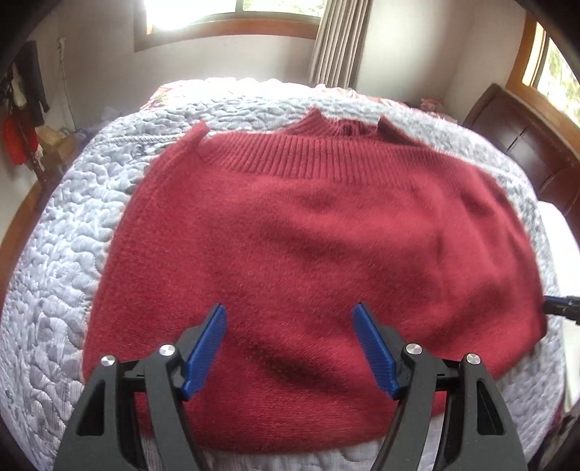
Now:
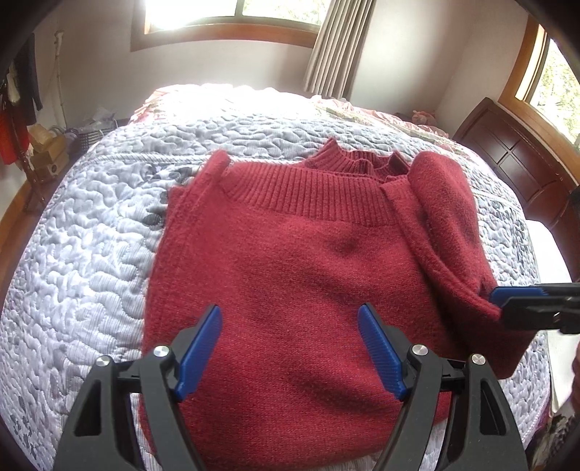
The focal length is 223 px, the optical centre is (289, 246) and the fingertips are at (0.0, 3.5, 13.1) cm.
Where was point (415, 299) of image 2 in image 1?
[402, 259]
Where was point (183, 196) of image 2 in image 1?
[158, 160]
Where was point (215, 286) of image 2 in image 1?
[174, 236]
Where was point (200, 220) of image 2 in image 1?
[168, 178]
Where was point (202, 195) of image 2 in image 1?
[174, 157]
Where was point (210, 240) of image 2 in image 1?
[176, 197]
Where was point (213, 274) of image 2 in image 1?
[173, 226]
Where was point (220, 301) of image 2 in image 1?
[176, 250]
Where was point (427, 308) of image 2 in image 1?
[415, 270]
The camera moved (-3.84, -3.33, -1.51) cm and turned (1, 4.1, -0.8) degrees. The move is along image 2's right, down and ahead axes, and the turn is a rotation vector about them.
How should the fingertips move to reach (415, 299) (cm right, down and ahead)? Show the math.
In image 1: (402, 259)
Lens distortion: too large to triangulate
Depth ≈ 16.6 cm
Right of the camera ≈ 10.8 cm
Down from the camera ≈ 4.6 cm
From the fingertips = (right, down, depth) − fingertips = (10.8, 4.6, 16.6) − (0.0, 3.5, 13.1) = (10.8, 1.1, 3.5) cm
Between the fingers? no
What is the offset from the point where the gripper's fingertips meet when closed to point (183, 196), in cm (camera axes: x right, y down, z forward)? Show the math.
In image 1: (158, 160)
Lens distortion: too large to triangulate
Depth ≈ 17.1 cm
Right of the camera ≈ -9.0 cm
Down from the camera ≈ -4.3 cm
From the fingertips = (right, down, depth) − fingertips = (-9.0, -4.3, 17.1) − (0.0, 3.5, 13.1) = (-9.0, -7.8, 4.0) cm
Between the fingers? no
